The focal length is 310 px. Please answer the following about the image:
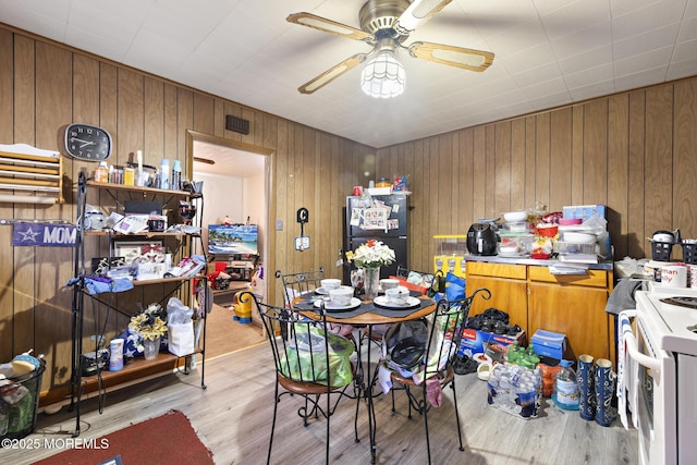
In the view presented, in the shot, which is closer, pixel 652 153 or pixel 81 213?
pixel 81 213

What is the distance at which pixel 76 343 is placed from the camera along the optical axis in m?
2.27

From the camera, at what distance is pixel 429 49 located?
5.50 ft

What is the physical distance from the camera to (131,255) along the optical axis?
8.00 feet

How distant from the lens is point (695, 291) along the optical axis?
1507 millimetres

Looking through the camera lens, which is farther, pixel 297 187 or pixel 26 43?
pixel 297 187

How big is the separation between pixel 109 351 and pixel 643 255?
446 cm

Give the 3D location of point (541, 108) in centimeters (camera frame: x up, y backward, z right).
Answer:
(130, -324, 202)

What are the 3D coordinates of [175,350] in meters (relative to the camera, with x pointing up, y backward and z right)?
(-0.91, -2.40, -1.34)

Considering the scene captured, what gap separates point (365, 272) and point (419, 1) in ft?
4.99

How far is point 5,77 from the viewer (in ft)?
6.60

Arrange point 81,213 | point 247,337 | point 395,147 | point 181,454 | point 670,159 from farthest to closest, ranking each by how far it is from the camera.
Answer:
point 395,147, point 247,337, point 670,159, point 81,213, point 181,454

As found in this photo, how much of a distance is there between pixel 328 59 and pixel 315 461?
8.69 feet

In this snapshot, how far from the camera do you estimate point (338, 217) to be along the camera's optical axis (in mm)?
4277

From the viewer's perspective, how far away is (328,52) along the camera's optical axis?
228 centimetres

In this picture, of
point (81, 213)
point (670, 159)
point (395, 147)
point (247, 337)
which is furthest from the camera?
point (395, 147)

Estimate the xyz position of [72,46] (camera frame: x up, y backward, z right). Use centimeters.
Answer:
(133, -221, -198)

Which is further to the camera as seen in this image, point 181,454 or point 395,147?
point 395,147

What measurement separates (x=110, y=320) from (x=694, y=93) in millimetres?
5089

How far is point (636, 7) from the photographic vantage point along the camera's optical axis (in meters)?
1.78

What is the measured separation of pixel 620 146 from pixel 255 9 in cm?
330

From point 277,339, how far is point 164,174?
6.96 ft

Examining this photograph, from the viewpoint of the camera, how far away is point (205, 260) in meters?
2.55
